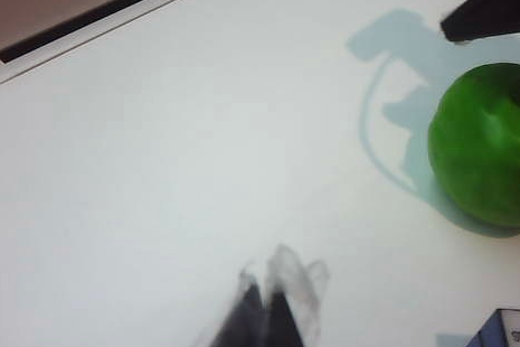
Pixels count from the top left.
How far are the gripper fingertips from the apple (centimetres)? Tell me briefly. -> Roughly 16.6 centimeters.
